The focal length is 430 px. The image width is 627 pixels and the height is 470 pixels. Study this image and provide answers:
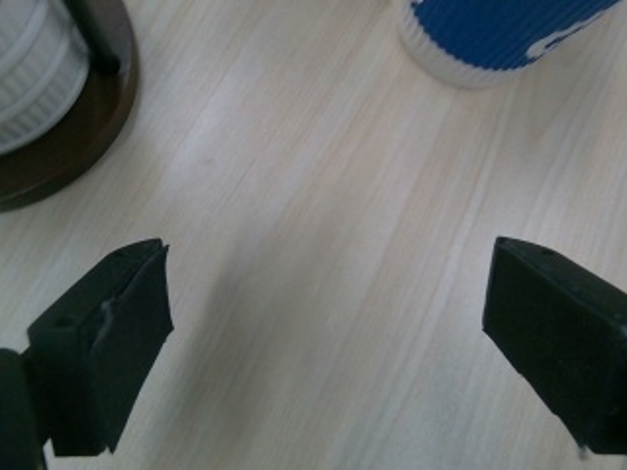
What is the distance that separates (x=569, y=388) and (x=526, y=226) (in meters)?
0.107

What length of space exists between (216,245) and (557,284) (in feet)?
0.338

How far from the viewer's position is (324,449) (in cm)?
14.0

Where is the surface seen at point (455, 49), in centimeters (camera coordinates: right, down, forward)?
(5.1, -6.7, 15.7)

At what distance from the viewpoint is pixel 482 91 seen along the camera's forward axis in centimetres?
17.8

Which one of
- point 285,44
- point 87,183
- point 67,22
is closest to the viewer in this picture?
point 67,22

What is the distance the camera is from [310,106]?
0.532 ft

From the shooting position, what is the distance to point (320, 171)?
15.8 centimetres

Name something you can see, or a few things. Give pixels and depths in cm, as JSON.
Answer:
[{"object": "dark round holder", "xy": [81, 126], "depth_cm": 13.4}]

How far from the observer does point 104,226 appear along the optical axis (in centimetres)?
14.0

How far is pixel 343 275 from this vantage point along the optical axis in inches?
5.99

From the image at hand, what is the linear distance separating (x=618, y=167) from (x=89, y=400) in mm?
205

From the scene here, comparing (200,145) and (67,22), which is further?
(200,145)

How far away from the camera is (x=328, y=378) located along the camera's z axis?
14.4 centimetres

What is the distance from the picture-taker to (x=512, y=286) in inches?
3.44

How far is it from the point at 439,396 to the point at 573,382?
8.3 centimetres

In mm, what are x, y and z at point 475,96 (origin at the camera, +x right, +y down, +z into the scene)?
(65, -56, 176)

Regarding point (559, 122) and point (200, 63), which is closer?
point (200, 63)
